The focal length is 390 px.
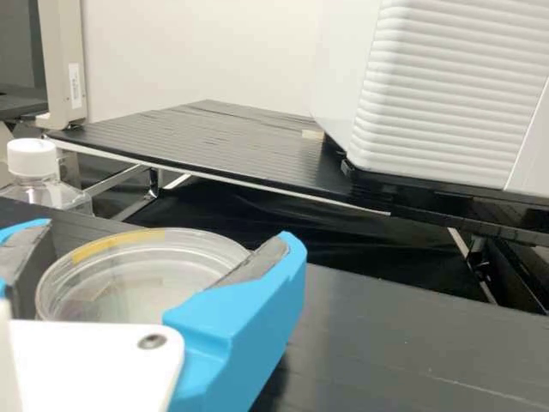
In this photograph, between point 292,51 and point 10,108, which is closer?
point 10,108

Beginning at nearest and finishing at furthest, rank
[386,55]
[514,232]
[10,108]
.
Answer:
[386,55] < [514,232] < [10,108]

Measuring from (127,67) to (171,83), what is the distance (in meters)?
0.158

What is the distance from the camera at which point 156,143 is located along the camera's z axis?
57.2cm

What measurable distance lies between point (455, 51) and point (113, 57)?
1208 millimetres

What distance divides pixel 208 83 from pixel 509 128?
1.013 metres

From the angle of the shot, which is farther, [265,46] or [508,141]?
[265,46]

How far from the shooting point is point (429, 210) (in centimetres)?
42.7

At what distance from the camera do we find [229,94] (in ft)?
3.937

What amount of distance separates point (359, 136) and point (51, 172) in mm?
341

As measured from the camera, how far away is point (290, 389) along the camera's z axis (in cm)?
15.7

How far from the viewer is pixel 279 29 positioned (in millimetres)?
1104

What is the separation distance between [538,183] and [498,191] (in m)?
0.032

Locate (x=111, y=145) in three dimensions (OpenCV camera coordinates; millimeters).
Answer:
(-222, -82, 528)

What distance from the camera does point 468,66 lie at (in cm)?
31.6

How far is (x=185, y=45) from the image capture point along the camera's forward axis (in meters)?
1.181

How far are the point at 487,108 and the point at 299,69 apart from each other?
872mm

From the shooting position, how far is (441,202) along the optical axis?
44.8 cm

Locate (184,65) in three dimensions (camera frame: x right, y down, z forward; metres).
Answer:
(-0.280, -0.434, 1.205)

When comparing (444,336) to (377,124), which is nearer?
(444,336)

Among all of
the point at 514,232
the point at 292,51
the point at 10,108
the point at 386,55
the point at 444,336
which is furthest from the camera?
the point at 292,51

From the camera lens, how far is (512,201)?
0.380 metres

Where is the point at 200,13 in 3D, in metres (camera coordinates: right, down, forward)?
(-0.217, -0.563, 1.140)
